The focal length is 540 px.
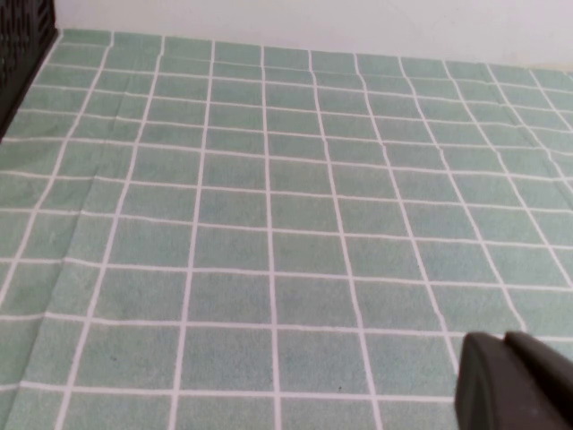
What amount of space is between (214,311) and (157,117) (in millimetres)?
188

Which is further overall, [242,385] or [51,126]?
[51,126]

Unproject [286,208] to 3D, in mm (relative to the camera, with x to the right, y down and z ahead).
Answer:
(5, -9, 362)

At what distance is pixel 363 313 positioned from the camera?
306mm

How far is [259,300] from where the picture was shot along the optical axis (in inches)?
11.86

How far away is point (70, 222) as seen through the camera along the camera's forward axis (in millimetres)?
322

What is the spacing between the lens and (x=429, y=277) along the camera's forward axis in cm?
33.5

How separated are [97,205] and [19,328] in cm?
9.4

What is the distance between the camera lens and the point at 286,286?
0.312m

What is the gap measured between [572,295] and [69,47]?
43.6cm

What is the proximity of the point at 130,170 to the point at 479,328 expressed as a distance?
9.47 inches

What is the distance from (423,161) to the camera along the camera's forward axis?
0.429 metres

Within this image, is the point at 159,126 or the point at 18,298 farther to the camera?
the point at 159,126

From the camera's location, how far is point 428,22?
55.8 centimetres

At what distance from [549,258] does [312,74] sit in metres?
0.263

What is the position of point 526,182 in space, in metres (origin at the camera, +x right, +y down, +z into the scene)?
(0.194, -0.031, 0.429)

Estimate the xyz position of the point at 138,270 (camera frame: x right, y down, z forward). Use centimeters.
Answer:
(-7.9, 2.7, 30.4)

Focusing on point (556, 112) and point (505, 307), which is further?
point (556, 112)

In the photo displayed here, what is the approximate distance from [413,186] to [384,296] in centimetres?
11.6

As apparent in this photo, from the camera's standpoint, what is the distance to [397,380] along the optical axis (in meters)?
0.278

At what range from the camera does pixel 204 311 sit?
29.0cm
